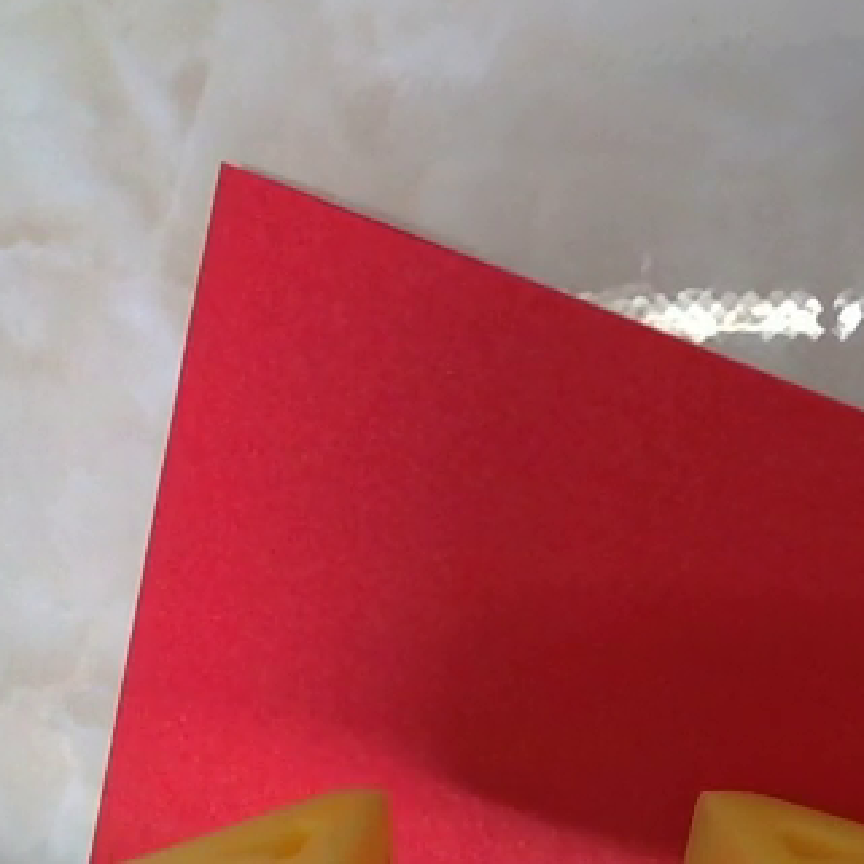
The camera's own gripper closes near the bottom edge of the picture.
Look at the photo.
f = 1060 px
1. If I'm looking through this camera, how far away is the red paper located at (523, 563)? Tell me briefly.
Approximately 92 millimetres.
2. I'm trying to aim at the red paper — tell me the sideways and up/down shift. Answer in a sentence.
Move 2 millimetres left and 22 millimetres up to align with the red paper.
